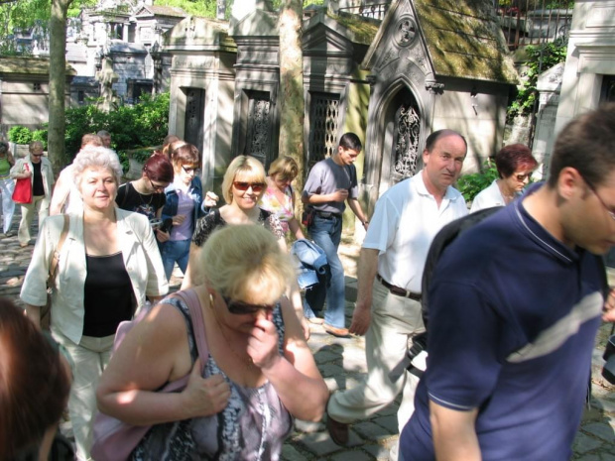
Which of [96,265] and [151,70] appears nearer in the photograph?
[96,265]

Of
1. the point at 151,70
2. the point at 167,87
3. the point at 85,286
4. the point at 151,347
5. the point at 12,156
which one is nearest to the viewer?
the point at 151,347

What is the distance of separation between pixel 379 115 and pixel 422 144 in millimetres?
1050

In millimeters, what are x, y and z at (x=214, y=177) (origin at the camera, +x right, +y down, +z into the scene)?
(-2078, -1178, 15273)

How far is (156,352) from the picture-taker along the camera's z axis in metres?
2.23

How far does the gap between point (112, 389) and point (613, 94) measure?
795 centimetres

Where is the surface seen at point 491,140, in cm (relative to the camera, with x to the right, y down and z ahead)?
(290, -142, 1075)

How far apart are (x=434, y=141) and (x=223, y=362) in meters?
2.38

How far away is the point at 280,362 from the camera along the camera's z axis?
235 centimetres

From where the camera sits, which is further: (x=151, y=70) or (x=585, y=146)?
(x=151, y=70)

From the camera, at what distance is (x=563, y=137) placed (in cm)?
191

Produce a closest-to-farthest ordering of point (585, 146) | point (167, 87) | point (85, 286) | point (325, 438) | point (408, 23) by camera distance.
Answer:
point (585, 146)
point (85, 286)
point (325, 438)
point (408, 23)
point (167, 87)

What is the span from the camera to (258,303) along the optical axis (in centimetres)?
228

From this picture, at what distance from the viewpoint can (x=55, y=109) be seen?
15023mm

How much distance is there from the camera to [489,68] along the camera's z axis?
1022cm

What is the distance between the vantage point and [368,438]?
4.62 m

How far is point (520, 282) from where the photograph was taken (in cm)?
193

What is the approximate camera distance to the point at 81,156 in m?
4.17

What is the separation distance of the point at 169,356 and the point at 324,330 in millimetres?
4782

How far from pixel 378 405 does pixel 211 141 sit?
38.9 feet

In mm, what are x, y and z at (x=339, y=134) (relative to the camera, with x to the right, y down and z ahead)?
(575, -1716, 12156)

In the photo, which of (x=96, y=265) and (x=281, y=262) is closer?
(x=281, y=262)

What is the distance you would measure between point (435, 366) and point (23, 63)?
2408 centimetres
